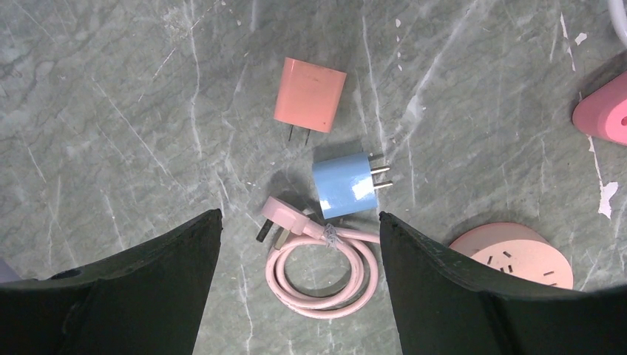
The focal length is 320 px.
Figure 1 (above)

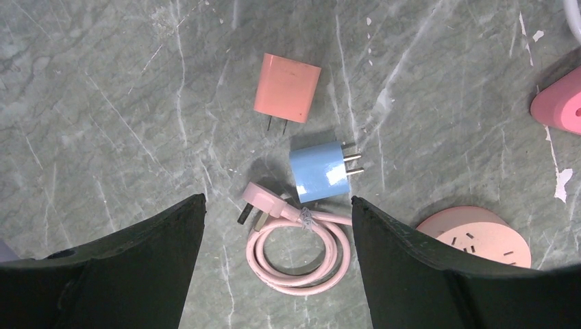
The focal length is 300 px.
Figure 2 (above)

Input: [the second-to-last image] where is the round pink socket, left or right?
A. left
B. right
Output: B
